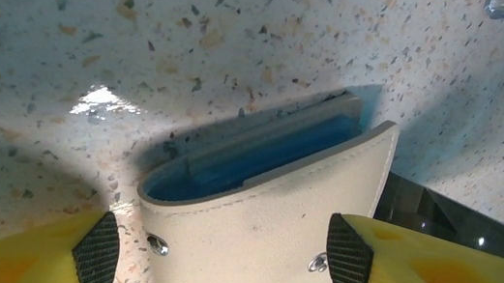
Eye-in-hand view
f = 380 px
Would the metal snap stud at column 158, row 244 get closer to the centre if the camera's view shifted left?
Yes.
In normalised coordinates running from -1 at the right edge to +1 at the left edge, is the metal snap stud's horizontal coordinate positive or negative?
Positive.
